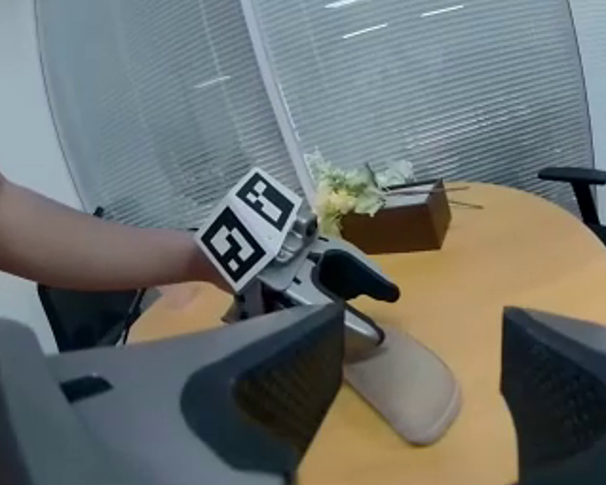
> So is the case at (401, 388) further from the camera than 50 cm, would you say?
No.
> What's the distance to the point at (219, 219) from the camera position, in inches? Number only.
10.2
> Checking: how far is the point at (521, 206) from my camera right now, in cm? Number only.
45.8
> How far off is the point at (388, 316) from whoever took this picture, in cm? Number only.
40.5
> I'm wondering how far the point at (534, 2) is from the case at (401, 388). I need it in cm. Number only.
112.4
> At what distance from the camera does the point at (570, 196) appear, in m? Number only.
0.764
